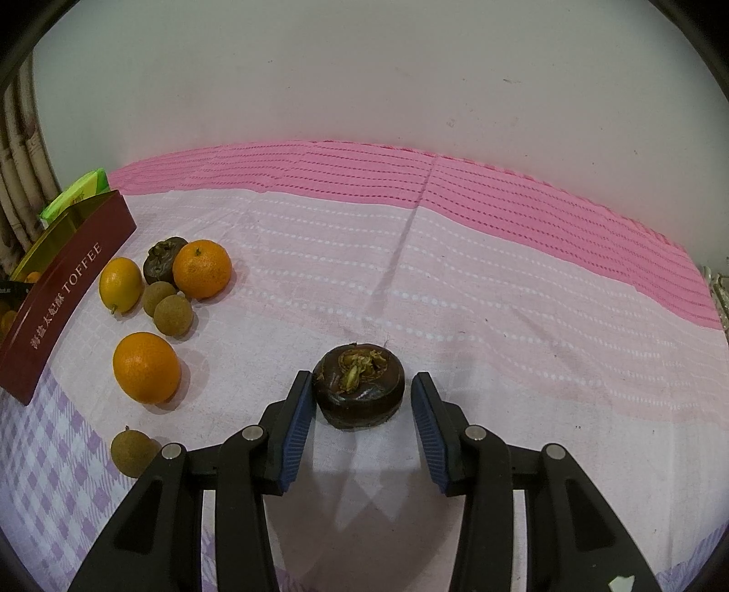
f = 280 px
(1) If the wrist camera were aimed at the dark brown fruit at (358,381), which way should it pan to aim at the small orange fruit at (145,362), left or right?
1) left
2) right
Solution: 1)
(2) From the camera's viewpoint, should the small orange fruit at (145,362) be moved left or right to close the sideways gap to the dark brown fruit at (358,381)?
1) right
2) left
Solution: 1)
